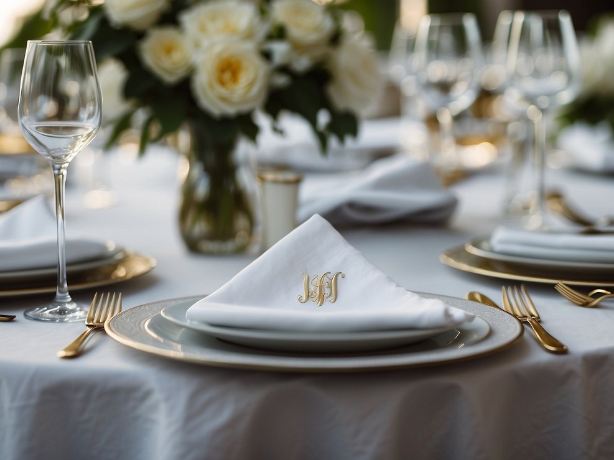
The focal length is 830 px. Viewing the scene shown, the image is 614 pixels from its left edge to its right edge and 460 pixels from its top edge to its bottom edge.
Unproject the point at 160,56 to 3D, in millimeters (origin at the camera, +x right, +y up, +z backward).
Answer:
(-227, 268, -1285)

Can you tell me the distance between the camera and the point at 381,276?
33.2 inches

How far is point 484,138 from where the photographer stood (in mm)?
2505

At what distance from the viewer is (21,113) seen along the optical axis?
3.05 feet

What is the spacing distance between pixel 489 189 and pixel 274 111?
33.7 inches

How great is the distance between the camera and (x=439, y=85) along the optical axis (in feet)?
5.47

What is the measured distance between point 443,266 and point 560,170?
1.19 meters

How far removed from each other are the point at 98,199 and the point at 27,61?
3.10ft

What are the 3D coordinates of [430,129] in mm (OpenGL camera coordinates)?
(362, 294, -2438)

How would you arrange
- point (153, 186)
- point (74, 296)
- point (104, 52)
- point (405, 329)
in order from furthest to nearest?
1. point (153, 186)
2. point (104, 52)
3. point (74, 296)
4. point (405, 329)

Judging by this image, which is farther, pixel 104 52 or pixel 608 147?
pixel 608 147

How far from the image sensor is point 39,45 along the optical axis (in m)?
0.93

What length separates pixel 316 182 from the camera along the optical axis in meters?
2.09

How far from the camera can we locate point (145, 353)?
0.81m

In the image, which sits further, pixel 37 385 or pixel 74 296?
pixel 74 296

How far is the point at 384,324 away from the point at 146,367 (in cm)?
22

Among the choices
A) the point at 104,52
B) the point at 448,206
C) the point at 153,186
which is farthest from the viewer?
the point at 153,186

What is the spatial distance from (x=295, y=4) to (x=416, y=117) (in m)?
1.62

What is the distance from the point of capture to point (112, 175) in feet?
7.53

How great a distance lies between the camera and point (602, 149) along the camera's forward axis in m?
2.23

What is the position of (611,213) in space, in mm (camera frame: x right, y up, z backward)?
(609, 33, -1674)

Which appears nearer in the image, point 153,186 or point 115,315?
point 115,315

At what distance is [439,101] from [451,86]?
44mm
